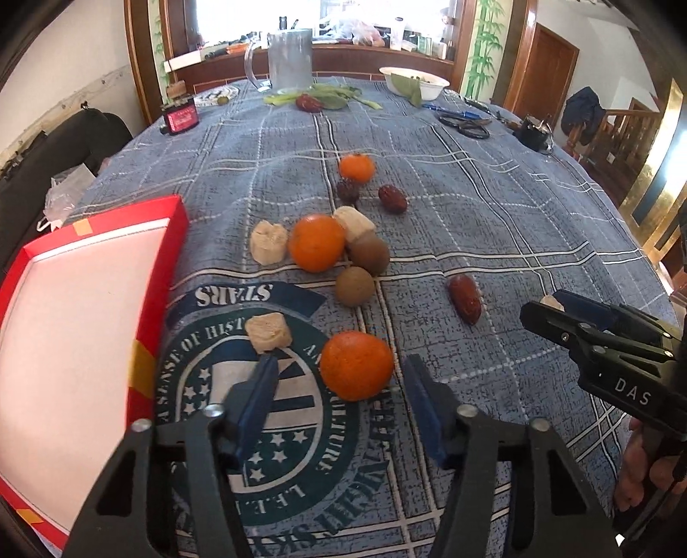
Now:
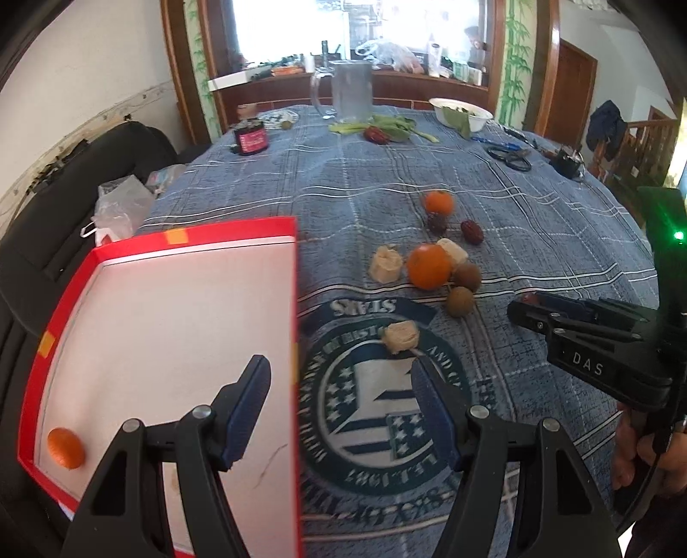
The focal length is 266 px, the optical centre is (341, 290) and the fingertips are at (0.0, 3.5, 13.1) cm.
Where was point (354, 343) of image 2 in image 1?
[218, 339]
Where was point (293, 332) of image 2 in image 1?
[139, 327]
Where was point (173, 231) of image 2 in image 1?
[79, 221]
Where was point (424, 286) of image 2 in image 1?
[306, 267]
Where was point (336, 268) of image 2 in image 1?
[211, 249]
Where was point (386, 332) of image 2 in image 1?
[247, 327]
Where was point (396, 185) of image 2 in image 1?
[313, 151]
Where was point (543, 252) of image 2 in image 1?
[491, 224]
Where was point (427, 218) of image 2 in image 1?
[337, 185]
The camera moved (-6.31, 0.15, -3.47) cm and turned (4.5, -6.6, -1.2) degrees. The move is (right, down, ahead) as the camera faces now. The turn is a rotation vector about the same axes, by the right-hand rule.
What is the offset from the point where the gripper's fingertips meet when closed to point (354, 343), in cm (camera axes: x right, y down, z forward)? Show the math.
Match in image 1: (218, 339)
Lens distortion: too large to triangulate
Depth by eye ≈ 17.3 cm
Right of the camera = (x - centre x) · depth / focal length = (354 - 341) · 17.3 / 266 = 0.8 cm
Down from the camera = (y - centre y) · depth / focal length = (343 - 290) · 17.3 / 266 = 3.4 cm
Offset = (right, down, depth) - fingertips = (0.8, 3.4, 17.3) - (0.0, 3.5, 13.1) = (0.8, -0.1, 4.2) cm
Between the fingers? no
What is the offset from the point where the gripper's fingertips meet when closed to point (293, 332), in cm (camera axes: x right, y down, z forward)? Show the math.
Match in image 1: (139, 327)
Lens distortion: too large to triangulate
Depth by eye ≈ 14.8 cm
Right of the camera = (x - centre x) · depth / focal length = (293 - 341) · 14.8 / 266 = -2.7 cm
Down from the camera = (y - centre y) · depth / focal length = (332 - 290) · 14.8 / 266 = 2.3 cm
Offset = (right, down, depth) - fingertips = (-2.7, 2.3, 14.8) - (0.0, 3.5, 13.1) = (-2.7, -1.2, 1.7) cm
Between the fingers? no
